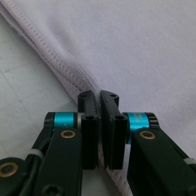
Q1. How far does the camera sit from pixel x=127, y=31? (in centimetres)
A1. approx. 17.0 cm

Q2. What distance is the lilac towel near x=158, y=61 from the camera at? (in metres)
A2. approx. 0.166 m

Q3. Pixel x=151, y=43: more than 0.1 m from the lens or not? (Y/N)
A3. Y

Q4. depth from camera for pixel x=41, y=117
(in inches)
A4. approx. 4.0 in

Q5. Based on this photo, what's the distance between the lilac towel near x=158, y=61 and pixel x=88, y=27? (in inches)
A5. approx. 2.7 in

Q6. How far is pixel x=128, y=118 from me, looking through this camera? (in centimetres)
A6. approx. 8.2 cm

